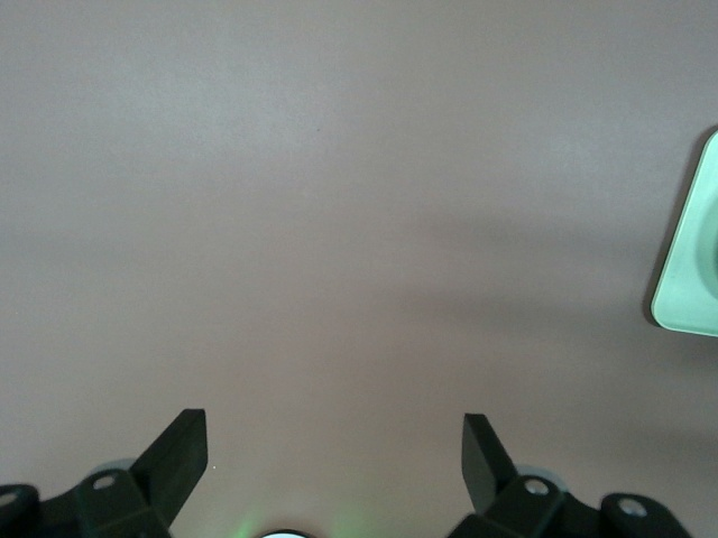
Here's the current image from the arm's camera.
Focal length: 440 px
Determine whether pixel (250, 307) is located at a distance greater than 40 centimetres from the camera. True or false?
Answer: True.
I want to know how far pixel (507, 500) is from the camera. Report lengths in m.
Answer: 0.103 metres.
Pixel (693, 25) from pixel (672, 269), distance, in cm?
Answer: 28.8 centimetres.
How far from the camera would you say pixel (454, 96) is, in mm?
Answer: 520 millimetres.
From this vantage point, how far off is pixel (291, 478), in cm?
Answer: 65.5 centimetres.
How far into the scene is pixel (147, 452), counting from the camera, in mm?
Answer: 120 millimetres.
